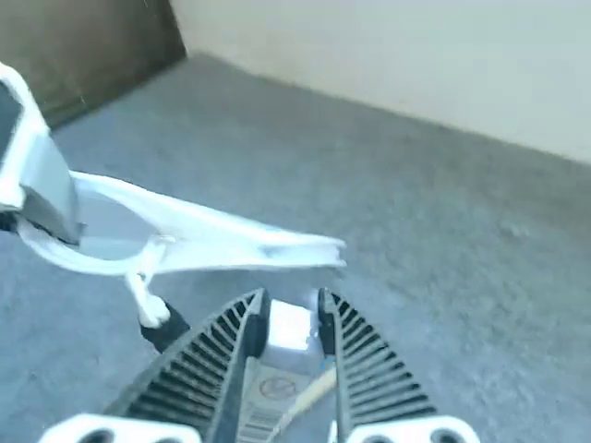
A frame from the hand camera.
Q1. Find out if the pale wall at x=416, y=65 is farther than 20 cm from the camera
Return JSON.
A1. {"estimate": true}

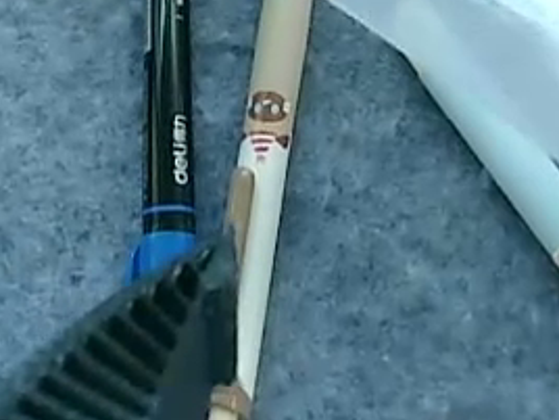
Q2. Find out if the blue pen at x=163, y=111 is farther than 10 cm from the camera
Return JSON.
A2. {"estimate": true}

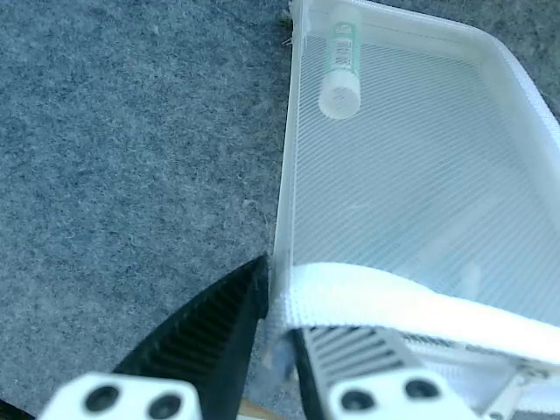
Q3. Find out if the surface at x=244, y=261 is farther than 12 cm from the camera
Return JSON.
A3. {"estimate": true}

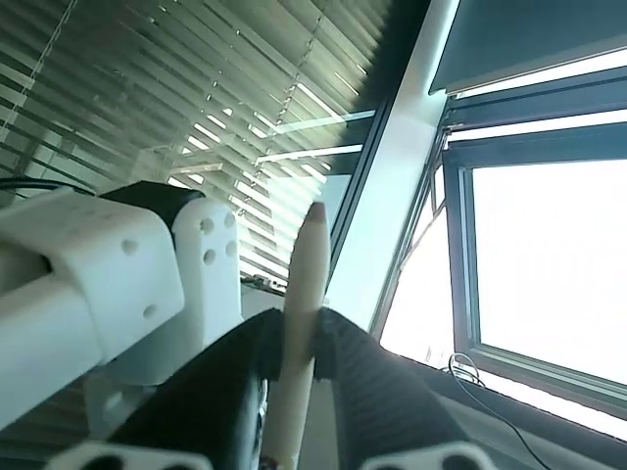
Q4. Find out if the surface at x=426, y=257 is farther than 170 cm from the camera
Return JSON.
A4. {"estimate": false}

